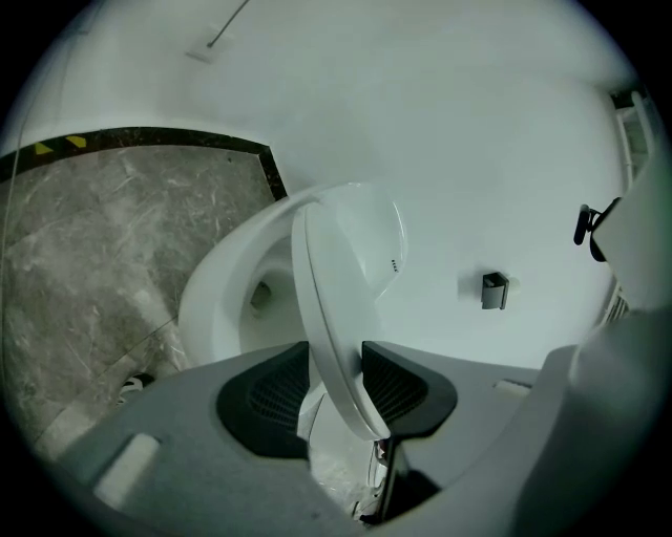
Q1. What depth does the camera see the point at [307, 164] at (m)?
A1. 0.759 m

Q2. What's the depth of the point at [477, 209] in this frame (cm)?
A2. 57.7 cm

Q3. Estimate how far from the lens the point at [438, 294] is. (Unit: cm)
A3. 80.4 cm

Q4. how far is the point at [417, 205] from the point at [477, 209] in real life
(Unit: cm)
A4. 29.9 cm

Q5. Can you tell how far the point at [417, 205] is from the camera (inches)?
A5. 26.6 in

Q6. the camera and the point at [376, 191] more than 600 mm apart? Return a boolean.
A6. false

